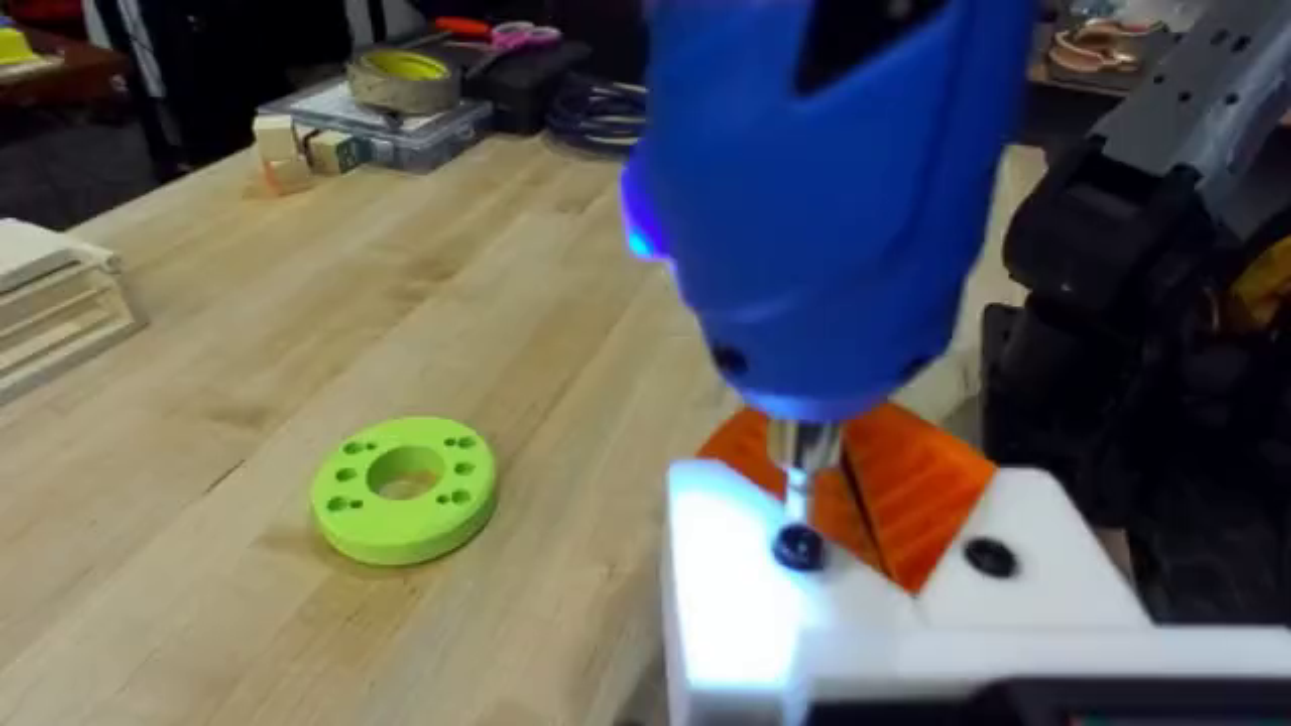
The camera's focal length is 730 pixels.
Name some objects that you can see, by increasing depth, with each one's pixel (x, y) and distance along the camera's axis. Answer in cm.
lime green plastic disc: [404, 491], 37.8 cm
small wooden block: [275, 136], 62.5 cm
small wooden block: [289, 176], 64.5 cm
small wooden block: [331, 152], 67.6 cm
clear plastic box: [406, 144], 67.7 cm
tape roll: [384, 79], 68.9 cm
coiled black cable: [588, 113], 82.3 cm
pink scissors: [511, 35], 83.6 cm
orange plastic part: [462, 27], 86.1 cm

